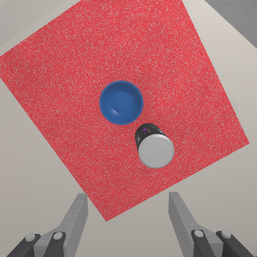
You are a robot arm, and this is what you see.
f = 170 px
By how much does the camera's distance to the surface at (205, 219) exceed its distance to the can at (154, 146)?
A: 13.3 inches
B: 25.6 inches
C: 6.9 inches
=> C
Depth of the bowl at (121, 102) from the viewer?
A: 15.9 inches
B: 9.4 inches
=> A
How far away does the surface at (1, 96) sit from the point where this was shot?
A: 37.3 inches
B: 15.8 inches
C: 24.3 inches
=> B
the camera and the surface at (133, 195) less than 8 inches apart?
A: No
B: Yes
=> A
